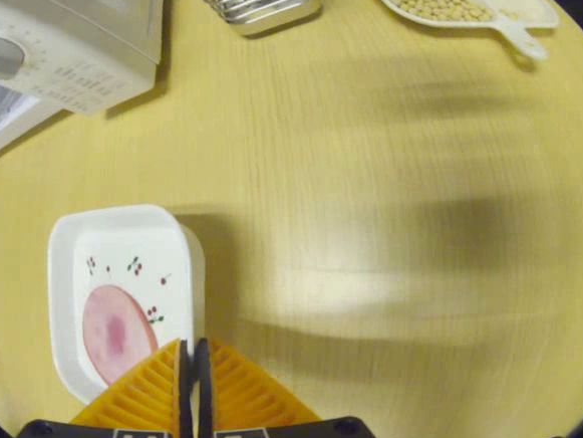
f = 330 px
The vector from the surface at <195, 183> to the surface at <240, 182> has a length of 3.2 cm.
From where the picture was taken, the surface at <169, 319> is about 16.3 cm away.
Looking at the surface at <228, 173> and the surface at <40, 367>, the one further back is the surface at <40, 367>.
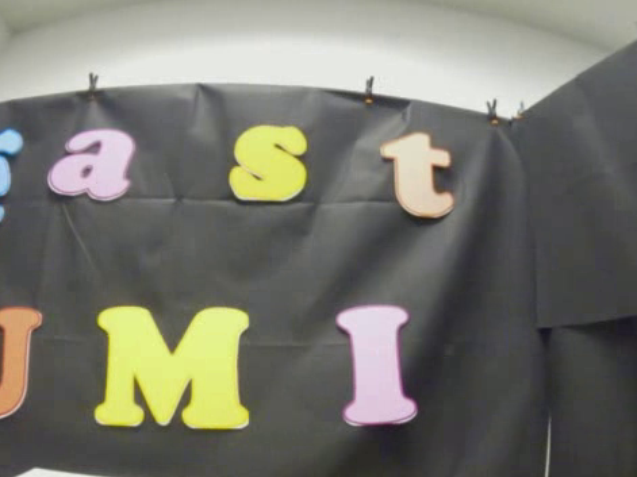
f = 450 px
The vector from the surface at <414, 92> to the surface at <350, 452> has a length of 117.4 cm.
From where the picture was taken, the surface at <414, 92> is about 129.1 cm away.
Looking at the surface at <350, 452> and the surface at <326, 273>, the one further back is the surface at <326, 273>.
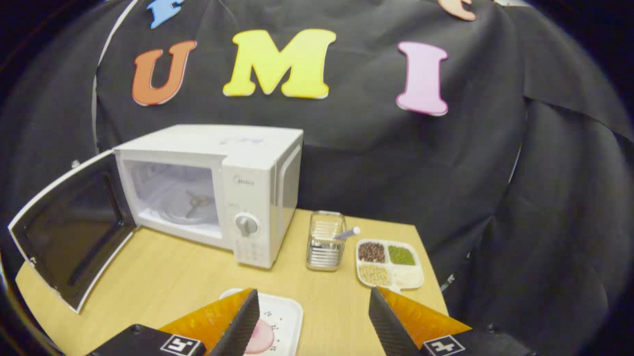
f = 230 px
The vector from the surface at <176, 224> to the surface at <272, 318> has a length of 32.9 cm.
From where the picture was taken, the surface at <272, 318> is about 27.5 cm away.
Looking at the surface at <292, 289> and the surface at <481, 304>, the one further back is the surface at <481, 304>.
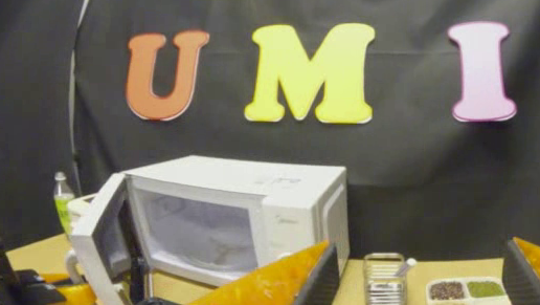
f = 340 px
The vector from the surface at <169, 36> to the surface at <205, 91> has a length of 24.8 cm.
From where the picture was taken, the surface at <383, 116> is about 78.5 cm away.
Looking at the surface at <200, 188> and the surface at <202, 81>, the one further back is the surface at <202, 81>.
